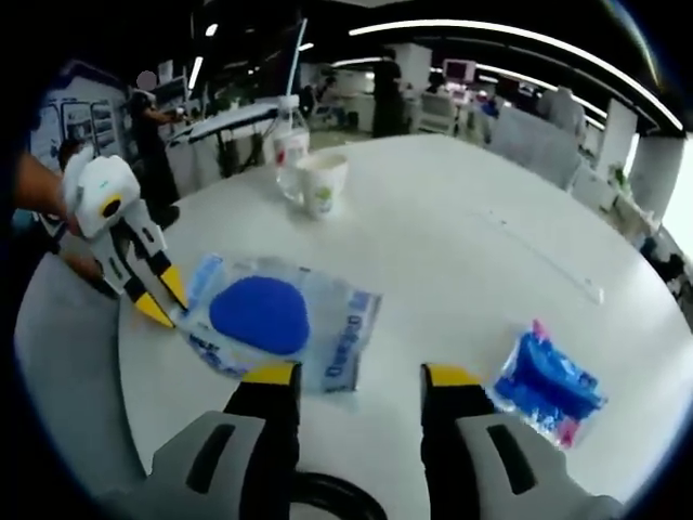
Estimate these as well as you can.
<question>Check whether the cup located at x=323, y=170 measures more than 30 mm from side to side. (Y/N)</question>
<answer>Y.</answer>
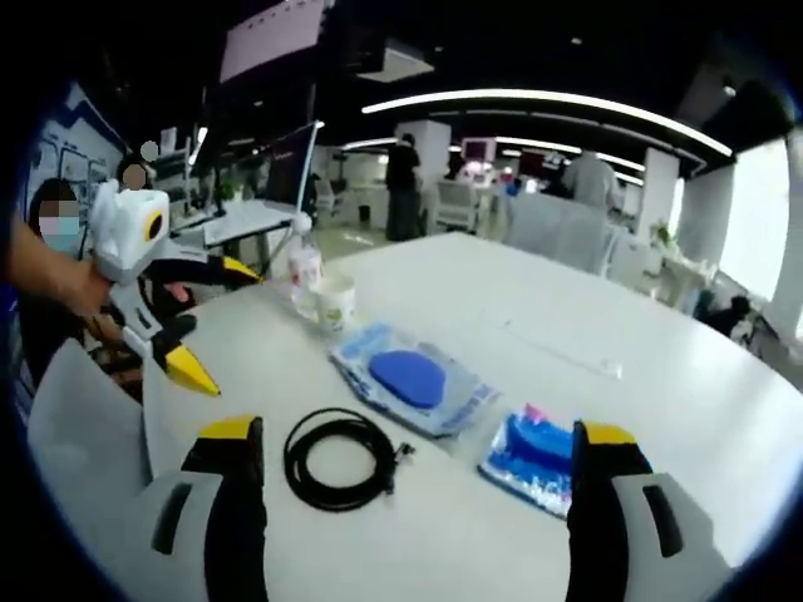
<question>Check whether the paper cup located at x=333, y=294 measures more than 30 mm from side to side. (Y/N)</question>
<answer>Y.</answer>
